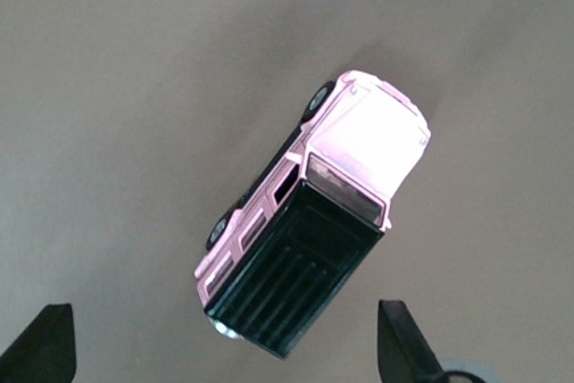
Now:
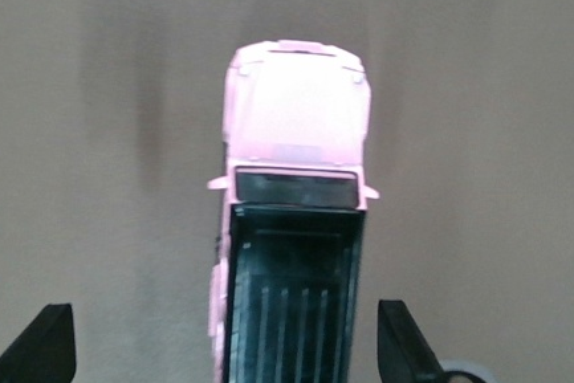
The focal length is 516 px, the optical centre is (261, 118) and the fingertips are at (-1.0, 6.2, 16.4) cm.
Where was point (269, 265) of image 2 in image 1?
[300, 235]
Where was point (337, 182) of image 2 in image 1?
[371, 202]
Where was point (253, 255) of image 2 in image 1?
[294, 221]
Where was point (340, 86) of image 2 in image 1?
[409, 139]
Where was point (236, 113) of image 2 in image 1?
[331, 114]
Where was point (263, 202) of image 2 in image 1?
[318, 187]
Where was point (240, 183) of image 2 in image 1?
[309, 165]
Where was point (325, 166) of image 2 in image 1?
[368, 187]
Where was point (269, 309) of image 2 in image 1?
[281, 261]
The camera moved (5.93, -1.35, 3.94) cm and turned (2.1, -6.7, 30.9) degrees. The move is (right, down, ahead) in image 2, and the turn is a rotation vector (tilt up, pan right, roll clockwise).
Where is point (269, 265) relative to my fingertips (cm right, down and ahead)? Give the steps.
Same point in image 1: (300, 235)
Lens distortion: small
With the camera's turn undone = (300, 235) rotated by (-2.1, 6.7, -30.9) degrees = (421, 203)
Parallax in x = 421 - 269 = 152 px
Pixels from centre = 421 - 261 = 160 px
Depth = (focal length · move right - pixels from centre · move ahead) / parallax = (516 · 5.93 - 160 · 3.94) / 152 = (3059.88 - 630.4) / 152 = 2429.48 / 152 = 16.0 cm
Right of the camera = (x - centre x) · depth / focal length = (269 - 261) · 16.0 / 516 = 0.2 cm
Down from the camera = (y - centre y) · depth / focal length = (265 - 118) · 16.0 / 516 = 4.6 cm
From the fingertips = (right, down, depth) - fingertips = (0.2, 4.6, 16.0) - (-1.0, 6.2, 16.4) = (1.2, -1.6, -0.4) cm
Is that point where the fingertips would close? maybe
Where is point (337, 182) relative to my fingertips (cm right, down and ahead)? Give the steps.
Same point in image 1: (371, 202)
Lens distortion: small
With the camera's turn undone = (371, 202) rotated by (-2.1, 6.7, -30.9) degrees = (468, 136)
Parallax in x = 468 - 337 = 131 px
Pixels from centre = 468 - 261 = 207 px
Depth = (focal length · move right - pixels from centre · move ahead) / parallax = (516 · 5.93 - 207 · 3.94) / 131 = (3059.88 - 815.58) / 131 = 2244.3 / 131 = 17.1 cm
Right of the camera = (x - centre x) · depth / focal length = (337 - 261) · 17.1 / 516 = 2.5 cm
Down from the camera = (y - centre y) · depth / focal length = (182 - 118) · 17.1 / 516 = 2.1 cm
From the fingertips = (right, down, depth) - fingertips = (2.5, 2.1, 17.1) - (-1.0, 6.2, 16.4) = (3.5, -4.1, 0.7) cm
Is that point where the fingertips would close? no
